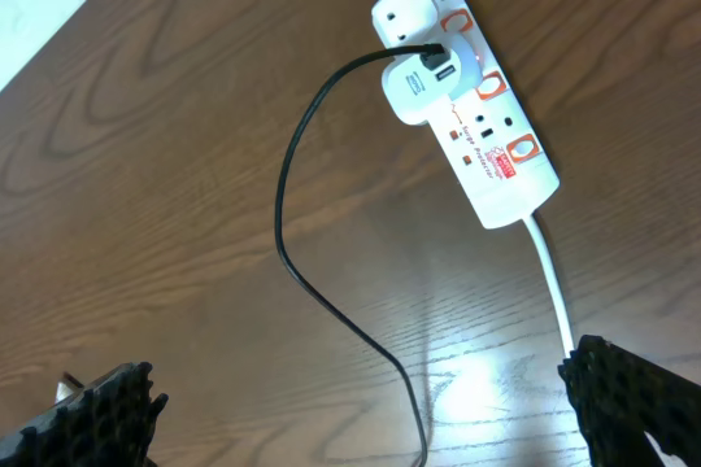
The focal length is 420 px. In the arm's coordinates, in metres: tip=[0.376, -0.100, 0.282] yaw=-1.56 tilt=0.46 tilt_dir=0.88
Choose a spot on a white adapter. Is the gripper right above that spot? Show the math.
White adapter: at (419, 79)
Spot straight below the gripper: (464, 229)
Gap right in the picture ≈ -0.030 m
Gap up in the picture ≈ 0.115 m
Picture right, in the arm's axes = (cos(yaw), sin(yaw)) = (cos(-1.56), sin(-1.56)) = (0.011, -1.000)
Picture up, in the arm's axes = (-sin(yaw), cos(yaw)) = (1.000, 0.011)
Move = gap right × picture right + gap up × picture up = -0.030 × (0.011, -1.000) + 0.115 × (1.000, 0.011) = (0.115, 0.031) m
Goal = tip + move = (0.376, -0.100) + (0.115, 0.031) = (0.491, -0.069) m
Distance to move = √(0.115² + 0.031²) = 0.119 m
Lined up (within 0.02 m)? 0.119 ≥ 0.02, so no
